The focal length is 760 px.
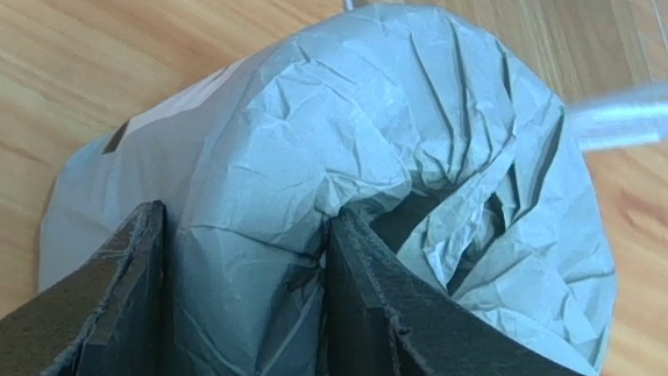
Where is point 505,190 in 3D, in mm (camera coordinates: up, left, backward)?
(0, -33, -155)

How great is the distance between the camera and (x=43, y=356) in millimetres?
76

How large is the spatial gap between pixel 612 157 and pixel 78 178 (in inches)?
11.29

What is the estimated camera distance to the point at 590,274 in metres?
0.168

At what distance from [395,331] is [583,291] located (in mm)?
88

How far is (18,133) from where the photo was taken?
0.217 metres

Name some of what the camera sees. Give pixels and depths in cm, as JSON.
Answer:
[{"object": "grey roll", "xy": [405, 144], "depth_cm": 14.3}]

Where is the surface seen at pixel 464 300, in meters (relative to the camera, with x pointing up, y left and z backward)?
(-0.021, -0.024, -0.148)

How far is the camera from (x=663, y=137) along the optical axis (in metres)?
0.428

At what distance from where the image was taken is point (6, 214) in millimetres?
211

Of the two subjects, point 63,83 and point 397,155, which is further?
point 63,83

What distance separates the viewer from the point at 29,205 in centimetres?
21.6

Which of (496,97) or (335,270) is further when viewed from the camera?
(496,97)

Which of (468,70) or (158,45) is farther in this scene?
(158,45)

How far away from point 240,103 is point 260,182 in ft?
0.047

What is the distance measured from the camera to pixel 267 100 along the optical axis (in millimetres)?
130

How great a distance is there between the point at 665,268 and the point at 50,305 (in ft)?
1.229

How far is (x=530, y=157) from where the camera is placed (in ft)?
0.526
